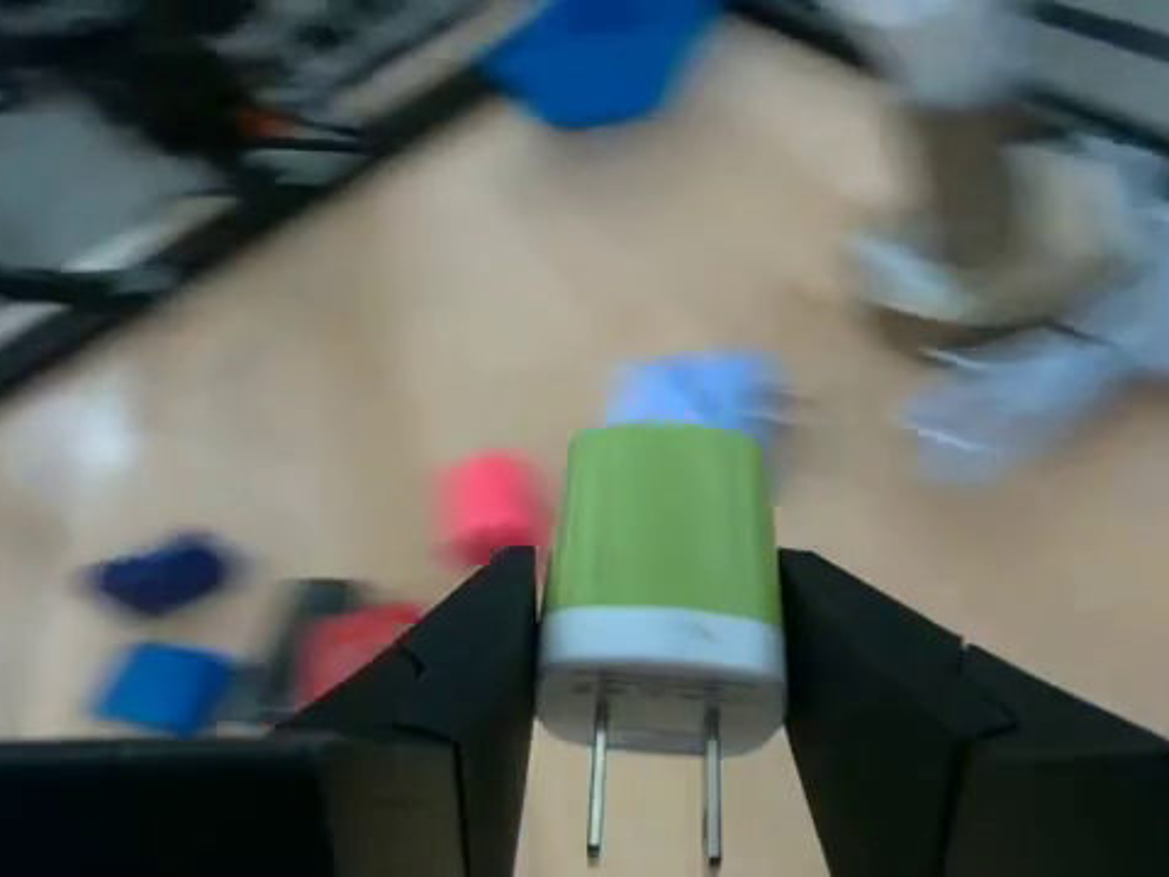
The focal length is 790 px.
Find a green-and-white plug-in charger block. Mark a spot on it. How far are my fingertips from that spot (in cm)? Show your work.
Where the fingertips would meet: pixel (648, 577), depth ~ 10.9 cm
Green-and-white plug-in charger block: pixel (661, 622), depth ~ 8.2 cm
Forward = object depth - fingertip depth = 8.2 - 10.9 = -2.7 cm
Right of the fingertips ~ -0.1 cm
Down from the fingertips ~ 0.0 cm
Total distance = sqrt(forward**2 + right**2 + down**2) = sqrt((-2.7)**2 + (-0.1)**2 + 0.0**2) = 2.7 cm
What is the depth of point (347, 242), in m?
0.55
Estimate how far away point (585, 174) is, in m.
0.48
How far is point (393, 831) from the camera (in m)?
0.05
